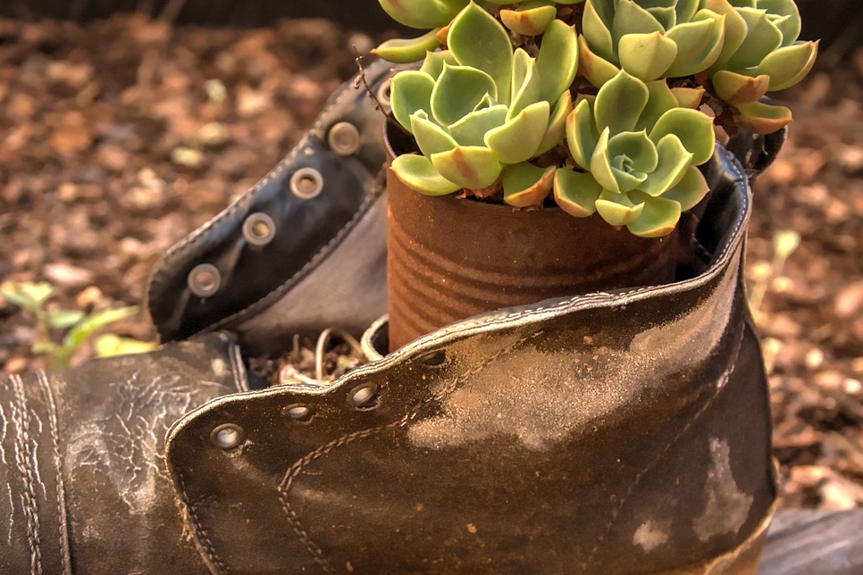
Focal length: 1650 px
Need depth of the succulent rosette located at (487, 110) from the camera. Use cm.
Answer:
Estimated at 42.9 centimetres.
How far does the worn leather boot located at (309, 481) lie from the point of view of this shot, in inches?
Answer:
The worn leather boot located at (309, 481) sits about 18.6 inches away.
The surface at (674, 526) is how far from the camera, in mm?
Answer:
Roughly 478 millimetres.
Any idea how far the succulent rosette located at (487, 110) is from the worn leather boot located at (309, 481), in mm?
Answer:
Approximately 120 millimetres.
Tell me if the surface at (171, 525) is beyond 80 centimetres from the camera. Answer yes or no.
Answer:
no
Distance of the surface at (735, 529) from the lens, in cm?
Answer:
49.3 centimetres or so.
